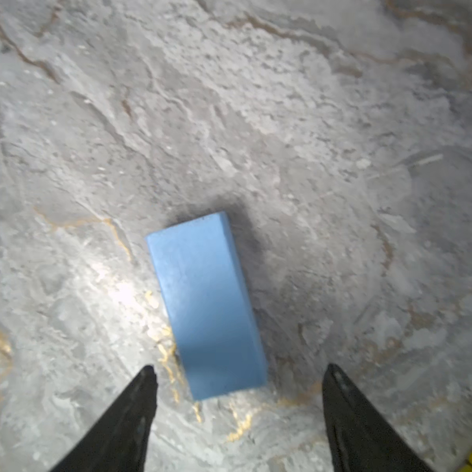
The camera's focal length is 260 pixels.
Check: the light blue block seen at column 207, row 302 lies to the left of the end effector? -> yes
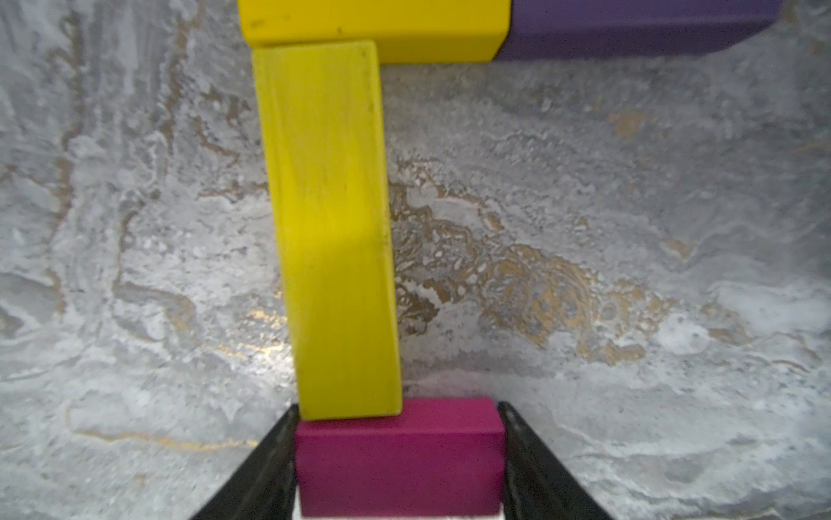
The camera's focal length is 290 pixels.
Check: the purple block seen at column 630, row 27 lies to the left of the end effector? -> no
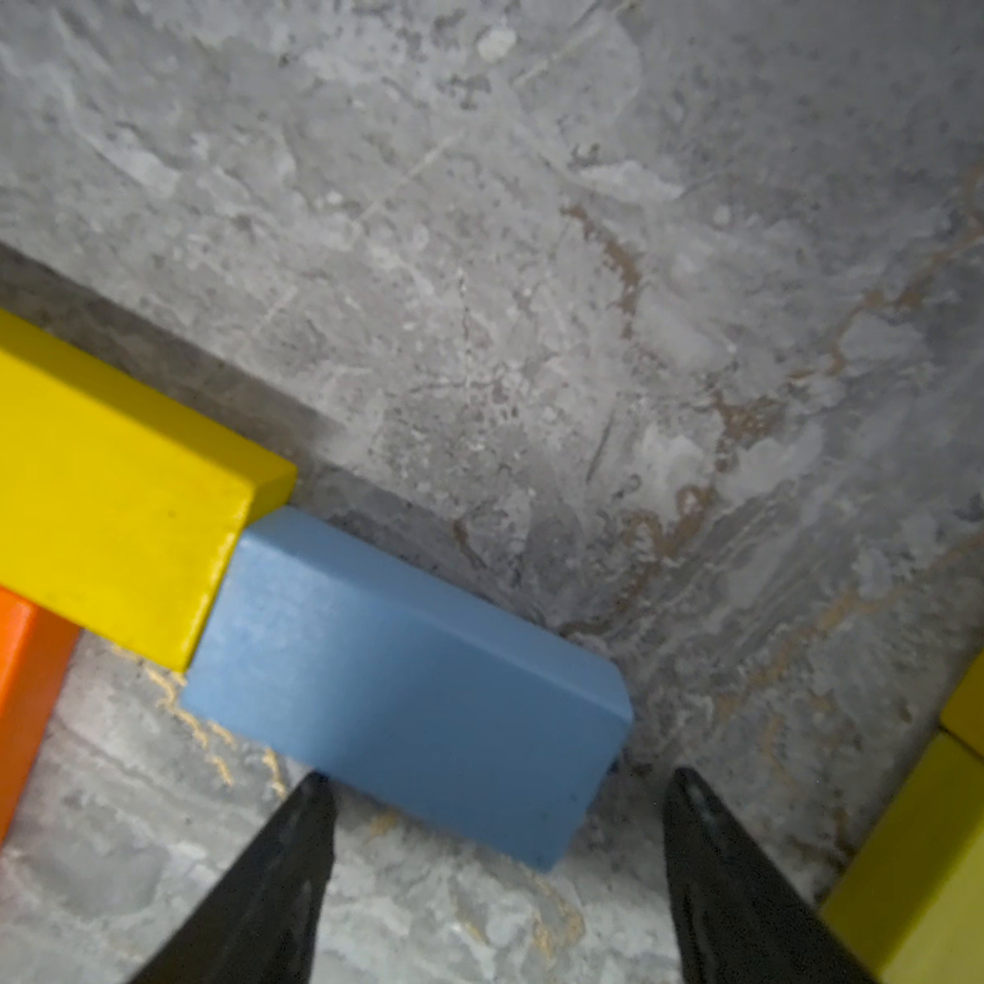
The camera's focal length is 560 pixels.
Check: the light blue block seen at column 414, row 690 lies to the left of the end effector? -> yes
